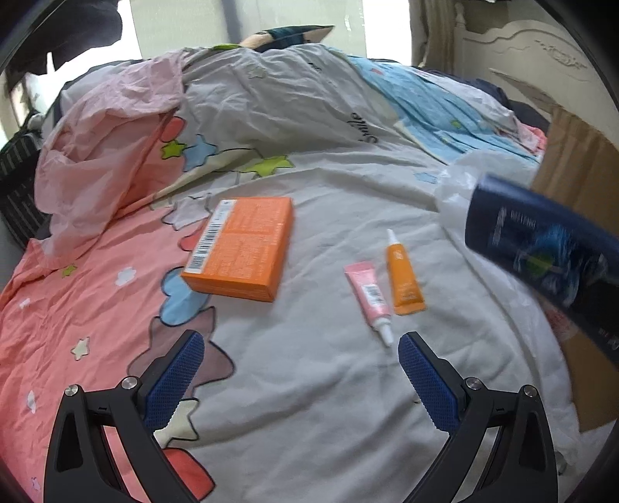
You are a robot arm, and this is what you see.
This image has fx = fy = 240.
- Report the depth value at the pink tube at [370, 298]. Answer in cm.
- ~16.9 cm.
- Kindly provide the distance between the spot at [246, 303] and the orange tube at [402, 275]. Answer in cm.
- ~12.4 cm.
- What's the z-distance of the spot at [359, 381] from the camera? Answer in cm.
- ~13.4 cm.
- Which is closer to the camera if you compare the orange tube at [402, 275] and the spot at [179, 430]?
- The spot at [179, 430].
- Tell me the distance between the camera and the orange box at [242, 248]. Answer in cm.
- ~18.5 cm.
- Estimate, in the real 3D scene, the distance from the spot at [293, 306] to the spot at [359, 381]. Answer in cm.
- ~7.3 cm.
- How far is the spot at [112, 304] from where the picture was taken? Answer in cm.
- ~18.7 cm.
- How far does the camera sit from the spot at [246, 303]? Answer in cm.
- ~18.0 cm.
